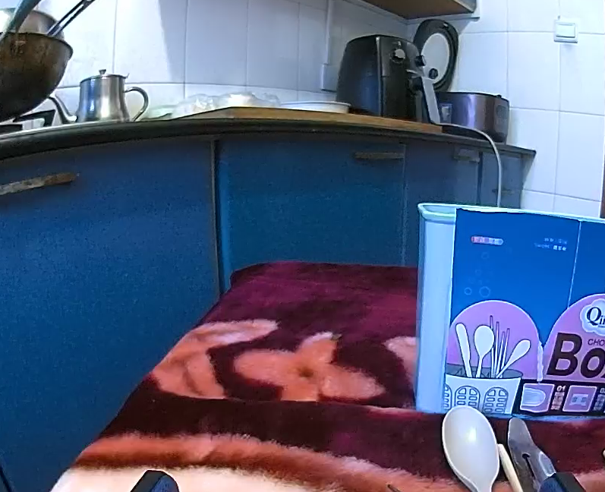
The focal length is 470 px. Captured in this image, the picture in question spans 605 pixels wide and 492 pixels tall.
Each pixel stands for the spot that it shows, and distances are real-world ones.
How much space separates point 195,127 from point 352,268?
0.904 ft

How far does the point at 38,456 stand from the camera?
0.478m

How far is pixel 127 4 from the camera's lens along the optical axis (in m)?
0.977

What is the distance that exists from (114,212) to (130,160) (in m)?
0.066

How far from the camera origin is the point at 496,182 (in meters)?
1.309

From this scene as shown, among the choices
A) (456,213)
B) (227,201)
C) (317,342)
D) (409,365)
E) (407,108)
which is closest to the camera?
(456,213)

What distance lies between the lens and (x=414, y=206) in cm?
101.6

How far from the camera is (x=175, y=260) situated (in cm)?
61.2

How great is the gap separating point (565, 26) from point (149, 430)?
5.555ft

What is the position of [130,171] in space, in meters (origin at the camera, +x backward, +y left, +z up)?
(-0.549, 0.212, 0.098)

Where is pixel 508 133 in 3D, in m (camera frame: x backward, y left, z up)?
(-1.531, -0.709, 0.430)

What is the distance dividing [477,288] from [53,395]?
1.651 feet

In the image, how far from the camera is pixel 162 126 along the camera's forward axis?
1.812ft

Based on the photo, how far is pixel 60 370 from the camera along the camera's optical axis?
50.2 cm

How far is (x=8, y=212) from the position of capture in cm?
44.5

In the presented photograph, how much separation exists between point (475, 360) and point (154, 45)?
1.097 m

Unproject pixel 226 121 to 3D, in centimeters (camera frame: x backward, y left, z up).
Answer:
(-62.1, 10.5, 17.1)

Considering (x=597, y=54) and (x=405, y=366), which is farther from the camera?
(x=597, y=54)

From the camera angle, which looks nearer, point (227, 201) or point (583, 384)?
point (583, 384)

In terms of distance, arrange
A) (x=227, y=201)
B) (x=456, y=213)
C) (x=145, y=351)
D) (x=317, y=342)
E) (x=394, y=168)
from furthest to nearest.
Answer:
1. (x=394, y=168)
2. (x=227, y=201)
3. (x=145, y=351)
4. (x=317, y=342)
5. (x=456, y=213)

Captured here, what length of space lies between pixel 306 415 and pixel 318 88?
1.353 m

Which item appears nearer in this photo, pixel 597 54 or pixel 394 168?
pixel 394 168

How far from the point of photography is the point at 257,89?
51.00 inches
